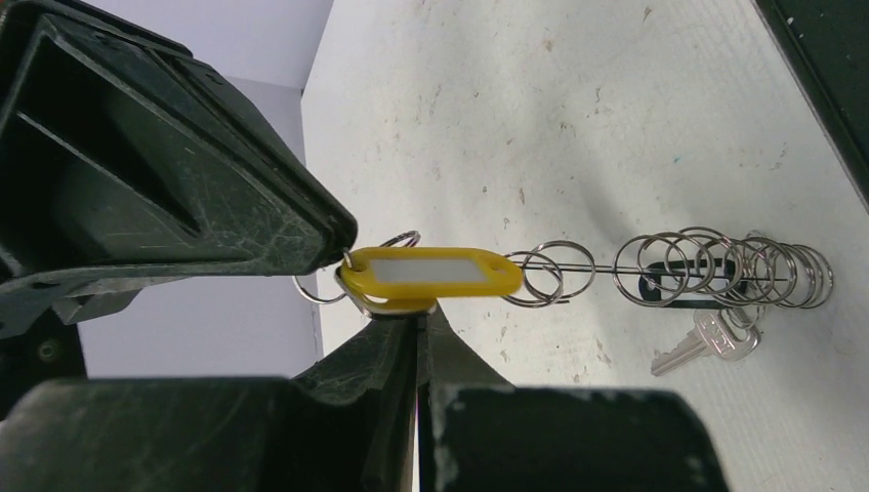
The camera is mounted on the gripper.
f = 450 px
Q: The yellow tag at (394, 272), length end to end? Use a full sentence.
A: Measured end to end, the yellow tag at (394, 272) is approximately 48 mm.
Q: Find the depth of the silver key at (713, 338). Use a full sentence.
A: Relative to the camera, the silver key at (713, 338) sits at a depth of 191 mm.
Q: Could you tell me how far apart the silver key at (713, 338) and the yellow tag at (394, 272) really are? Use a full sentence.
A: The straight-line distance between the silver key at (713, 338) and the yellow tag at (394, 272) is 158 mm.
